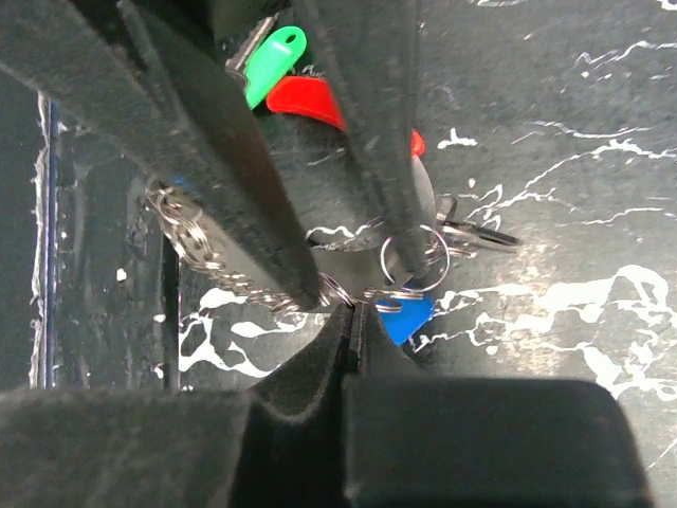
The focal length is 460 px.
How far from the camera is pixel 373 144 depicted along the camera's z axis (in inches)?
3.38

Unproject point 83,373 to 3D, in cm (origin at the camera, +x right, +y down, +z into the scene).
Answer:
(-12.7, 6.0, 23.9)

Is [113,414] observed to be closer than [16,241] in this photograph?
Yes

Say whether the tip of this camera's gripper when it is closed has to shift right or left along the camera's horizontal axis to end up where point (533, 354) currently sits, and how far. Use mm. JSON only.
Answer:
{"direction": "right", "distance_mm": 76}

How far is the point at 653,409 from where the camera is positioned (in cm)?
17.3

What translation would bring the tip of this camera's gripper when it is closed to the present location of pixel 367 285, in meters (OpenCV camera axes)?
(0.005, -0.008, 0.015)

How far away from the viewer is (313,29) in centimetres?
7.2

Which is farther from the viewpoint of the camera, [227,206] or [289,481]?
[227,206]

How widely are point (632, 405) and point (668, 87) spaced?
13.2cm

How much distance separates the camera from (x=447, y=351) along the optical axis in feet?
0.636

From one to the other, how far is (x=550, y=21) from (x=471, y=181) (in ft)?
0.252

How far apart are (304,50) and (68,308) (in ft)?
0.566

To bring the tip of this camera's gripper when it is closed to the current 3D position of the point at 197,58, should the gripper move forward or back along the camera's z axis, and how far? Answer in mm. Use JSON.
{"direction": "back", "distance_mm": 52}

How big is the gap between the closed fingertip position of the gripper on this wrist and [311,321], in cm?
6.3

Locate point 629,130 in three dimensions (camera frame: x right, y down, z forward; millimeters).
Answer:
(121, -51, 180)

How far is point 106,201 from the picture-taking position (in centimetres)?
24.0

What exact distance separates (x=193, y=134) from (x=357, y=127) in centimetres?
2.9

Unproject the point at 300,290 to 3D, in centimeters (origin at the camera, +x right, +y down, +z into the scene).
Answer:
(-0.9, 0.9, 11.1)

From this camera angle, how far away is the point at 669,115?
0.177m

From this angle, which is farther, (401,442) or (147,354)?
(147,354)

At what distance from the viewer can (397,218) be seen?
98mm

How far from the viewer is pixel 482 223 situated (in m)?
0.193

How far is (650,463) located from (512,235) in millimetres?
107

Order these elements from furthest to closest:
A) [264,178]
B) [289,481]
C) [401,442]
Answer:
[264,178] > [289,481] > [401,442]

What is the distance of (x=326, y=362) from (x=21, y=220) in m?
0.224

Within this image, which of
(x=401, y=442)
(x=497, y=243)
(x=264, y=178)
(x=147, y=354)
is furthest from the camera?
(x=147, y=354)

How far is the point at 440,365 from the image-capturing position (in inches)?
7.65
